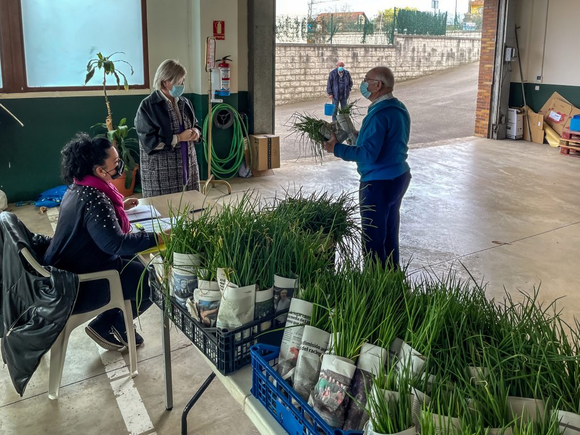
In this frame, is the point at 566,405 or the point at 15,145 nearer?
the point at 566,405

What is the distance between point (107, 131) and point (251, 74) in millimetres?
2222

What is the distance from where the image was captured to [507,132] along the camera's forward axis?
1092 centimetres

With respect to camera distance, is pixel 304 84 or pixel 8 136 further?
pixel 304 84

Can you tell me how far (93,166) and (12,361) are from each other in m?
0.99

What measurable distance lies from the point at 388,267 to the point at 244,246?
20.8 inches

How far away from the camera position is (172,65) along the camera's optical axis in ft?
13.3

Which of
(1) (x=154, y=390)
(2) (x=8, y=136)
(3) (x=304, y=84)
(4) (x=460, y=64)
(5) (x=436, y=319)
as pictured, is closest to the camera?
(5) (x=436, y=319)

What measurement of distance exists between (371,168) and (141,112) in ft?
6.07

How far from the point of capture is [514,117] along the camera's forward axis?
10.7m

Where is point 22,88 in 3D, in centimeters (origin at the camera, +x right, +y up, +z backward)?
(-309, 149, -615)

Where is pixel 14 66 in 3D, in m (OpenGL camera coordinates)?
(-3.13, 1.71, -6.05)

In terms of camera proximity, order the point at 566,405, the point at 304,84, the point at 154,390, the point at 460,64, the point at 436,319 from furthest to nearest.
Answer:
the point at 460,64 → the point at 304,84 → the point at 154,390 → the point at 436,319 → the point at 566,405

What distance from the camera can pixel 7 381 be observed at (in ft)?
9.41

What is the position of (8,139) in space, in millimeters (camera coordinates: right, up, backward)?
(-3255, 902, -6172)

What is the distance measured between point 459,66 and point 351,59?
6342 mm

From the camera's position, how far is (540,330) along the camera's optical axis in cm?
136

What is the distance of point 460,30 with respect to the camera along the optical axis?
67.7 feet

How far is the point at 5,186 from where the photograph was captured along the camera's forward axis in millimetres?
6246

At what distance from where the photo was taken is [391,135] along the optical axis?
3375mm

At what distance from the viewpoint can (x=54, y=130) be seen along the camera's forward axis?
6414 millimetres

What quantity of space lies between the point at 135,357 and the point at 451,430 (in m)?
2.20

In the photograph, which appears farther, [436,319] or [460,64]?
[460,64]
